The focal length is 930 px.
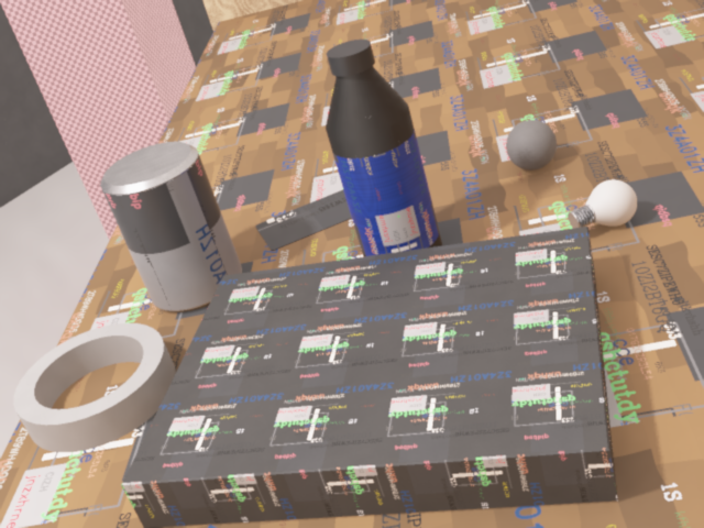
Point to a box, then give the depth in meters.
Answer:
[387, 389], 0.504 meters

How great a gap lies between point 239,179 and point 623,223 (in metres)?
0.383

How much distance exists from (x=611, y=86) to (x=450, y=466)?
50.7 centimetres

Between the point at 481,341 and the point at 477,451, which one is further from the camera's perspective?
the point at 481,341

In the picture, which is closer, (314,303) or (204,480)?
(204,480)

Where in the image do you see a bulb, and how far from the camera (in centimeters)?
(606, 206), 62.9 centimeters

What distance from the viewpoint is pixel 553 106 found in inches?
32.99

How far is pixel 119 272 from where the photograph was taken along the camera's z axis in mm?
782

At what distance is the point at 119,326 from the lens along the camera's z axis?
0.658 metres

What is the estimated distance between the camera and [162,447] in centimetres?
51.3

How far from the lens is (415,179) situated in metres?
0.633

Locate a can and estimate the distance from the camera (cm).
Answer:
[171, 224], 65.7 cm

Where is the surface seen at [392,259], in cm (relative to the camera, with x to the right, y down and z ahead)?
(2.7, -0.3, 61.8)

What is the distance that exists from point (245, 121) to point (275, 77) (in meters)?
0.122

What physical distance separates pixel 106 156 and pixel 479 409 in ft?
6.460

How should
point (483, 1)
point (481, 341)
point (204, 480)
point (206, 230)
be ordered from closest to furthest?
1. point (204, 480)
2. point (481, 341)
3. point (206, 230)
4. point (483, 1)

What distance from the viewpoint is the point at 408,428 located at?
0.474 meters

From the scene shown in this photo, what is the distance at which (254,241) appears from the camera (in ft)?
2.514

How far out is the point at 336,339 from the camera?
21.92 inches

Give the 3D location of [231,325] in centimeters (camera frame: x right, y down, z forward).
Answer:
(-7.8, 3.9, 60.0)
